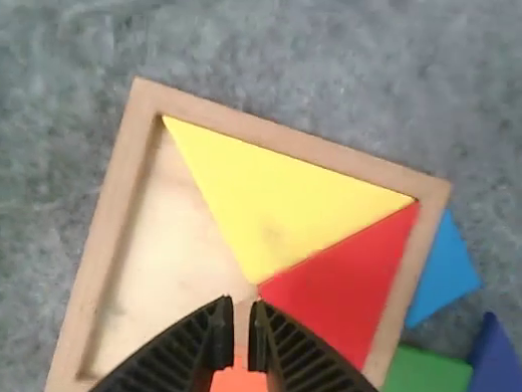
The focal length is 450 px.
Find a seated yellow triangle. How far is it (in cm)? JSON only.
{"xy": [281, 208], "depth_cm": 16.9}
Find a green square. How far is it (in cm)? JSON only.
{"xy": [426, 382], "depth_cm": 18.0}
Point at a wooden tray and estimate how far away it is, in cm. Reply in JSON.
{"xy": [152, 215], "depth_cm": 17.2}
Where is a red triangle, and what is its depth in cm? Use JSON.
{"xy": [334, 291], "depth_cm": 17.2}
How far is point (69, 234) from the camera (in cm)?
17.3
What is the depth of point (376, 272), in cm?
17.2
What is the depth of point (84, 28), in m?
0.17
